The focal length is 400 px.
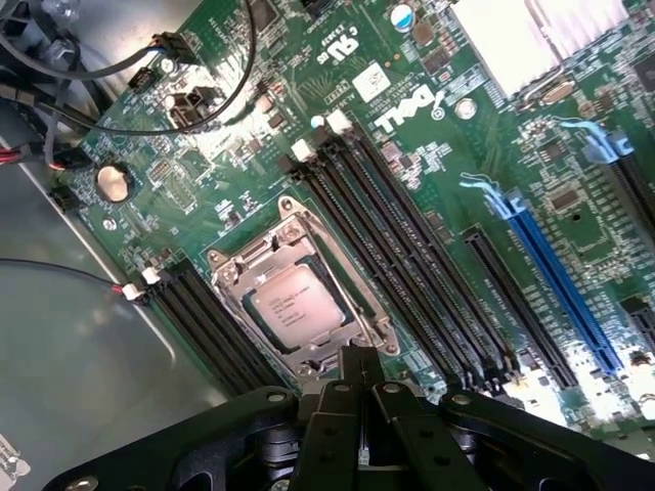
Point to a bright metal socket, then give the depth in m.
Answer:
[296,298], 0.214 m

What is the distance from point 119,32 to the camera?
214mm

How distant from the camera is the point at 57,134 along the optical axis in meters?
0.249

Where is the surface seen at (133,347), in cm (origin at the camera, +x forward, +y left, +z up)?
(23.6, 11.4, -5.7)

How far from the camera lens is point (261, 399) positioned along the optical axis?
104 mm

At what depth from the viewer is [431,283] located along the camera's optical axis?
195 millimetres

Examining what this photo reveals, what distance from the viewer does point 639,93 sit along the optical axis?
0.152 meters

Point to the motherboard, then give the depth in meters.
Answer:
(409, 153), 0.182 meters

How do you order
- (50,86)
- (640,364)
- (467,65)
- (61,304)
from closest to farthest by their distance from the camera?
(467,65), (640,364), (61,304), (50,86)

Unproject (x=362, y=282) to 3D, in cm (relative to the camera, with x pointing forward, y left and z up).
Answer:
(20.8, -1.8, -1.7)

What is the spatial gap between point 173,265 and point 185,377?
0.073m

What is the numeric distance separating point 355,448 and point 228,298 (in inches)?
6.65

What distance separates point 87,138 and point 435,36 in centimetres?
19.2

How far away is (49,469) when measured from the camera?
6.88 inches

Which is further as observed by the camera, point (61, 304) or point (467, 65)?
point (61, 304)

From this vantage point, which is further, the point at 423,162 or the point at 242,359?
the point at 242,359

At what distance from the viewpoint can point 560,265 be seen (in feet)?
0.564

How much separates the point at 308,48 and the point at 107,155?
13.0 cm

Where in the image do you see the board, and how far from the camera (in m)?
[205, 164], 0.211 m

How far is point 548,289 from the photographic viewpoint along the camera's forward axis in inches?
7.34
